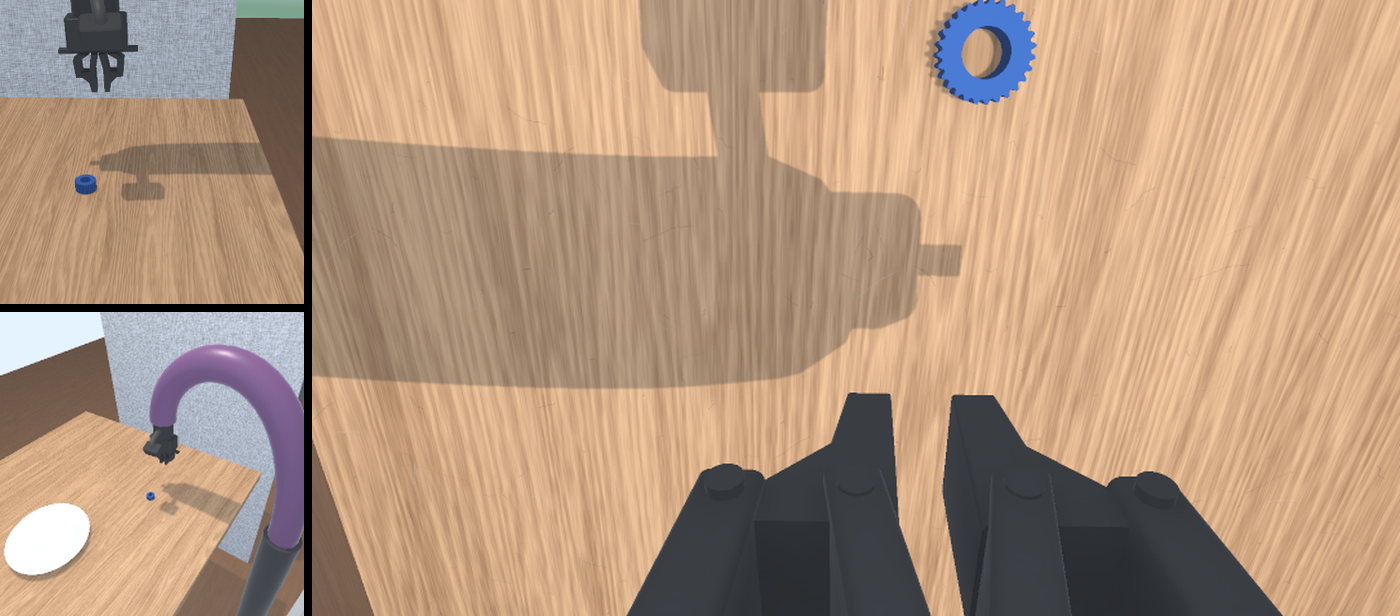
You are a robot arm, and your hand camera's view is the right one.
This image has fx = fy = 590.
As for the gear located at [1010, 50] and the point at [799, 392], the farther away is the point at [799, 392].
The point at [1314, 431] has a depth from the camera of 21.5 centimeters.
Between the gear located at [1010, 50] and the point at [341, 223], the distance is 22.1 centimeters.
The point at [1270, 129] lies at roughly 17.6 centimeters from the camera.
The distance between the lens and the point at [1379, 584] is 24.1 centimeters.
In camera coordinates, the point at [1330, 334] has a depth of 20.0 centimeters.
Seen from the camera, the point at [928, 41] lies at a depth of 17.0 centimeters.
